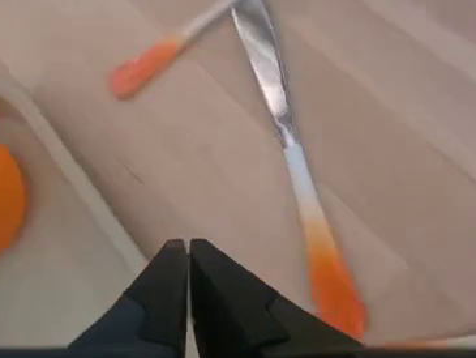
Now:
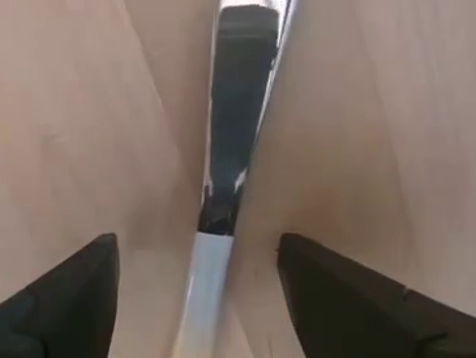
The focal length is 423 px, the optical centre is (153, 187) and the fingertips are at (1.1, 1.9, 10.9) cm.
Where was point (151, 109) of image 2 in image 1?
[243, 116]
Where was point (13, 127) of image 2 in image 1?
[190, 150]
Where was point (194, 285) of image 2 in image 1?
[293, 172]
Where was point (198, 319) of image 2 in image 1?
[303, 189]
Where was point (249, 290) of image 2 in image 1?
[318, 164]
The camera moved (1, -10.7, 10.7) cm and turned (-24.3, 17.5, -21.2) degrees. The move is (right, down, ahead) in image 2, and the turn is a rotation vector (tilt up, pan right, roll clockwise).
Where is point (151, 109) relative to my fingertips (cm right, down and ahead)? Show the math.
Same point in image 1: (243, 116)
Lens distortion: small
With the camera's turn undone = (243, 116) rotated by (24.3, -17.5, 21.2) degrees = (176, -67)
Disparity in y = -67 - 109 = -176 px
Pixels from centre = -67 - 187 = -254 px
Depth = (focal length * move down - pixels from centre * move ahead) / disparity = (423 * (-10.7) - (-254) * 10.7) / (-176) = (-4526.1 - (-2717.8)) / (-176) = -1808.3 / (-176) = 10.3 cm
Right of the camera = (x - centre x) * depth / focal length = (151 - 153) * 10.3 / 423 = 0.0 cm
Down from the camera = (y - centre y) * depth / focal length = (109 - 187) * 10.3 / 423 = -1.9 cm
Offset = (right, down, depth) - fingertips = (0.0, -1.9, 10.3) - (1.1, 1.9, 10.9) = (-1.1, -3.8, -0.6) cm
Between the fingers? no
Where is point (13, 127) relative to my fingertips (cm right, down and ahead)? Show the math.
Same point in image 1: (190, 150)
Lens distortion: small
With the camera's turn undone = (190, 150) rotated by (24.3, -17.5, 21.2) degrees = (106, -56)
Disparity in y = -56 - 127 = -183 px
Pixels from centre = -56 - 187 = -243 px
Depth = (focal length * move down - pixels from centre * move ahead) / disparity = (423 * (-10.7) - (-243) * 10.7) / (-183) = (-4526.1 - (-2600.1)) / (-183) = -1926 / (-183) = 10.5 cm
Right of the camera = (x - centre x) * depth / focal length = (13 - 153) * 10.5 / 423 = -3.5 cm
Down from the camera = (y - centre y) * depth / focal length = (127 - 187) * 10.5 / 423 = -1.5 cm
Offset = (right, down, depth) - fingertips = (-3.5, -1.5, 10.5) - (1.1, 1.9, 10.9) = (-4.6, -3.4, -0.4) cm
Between the fingers? no
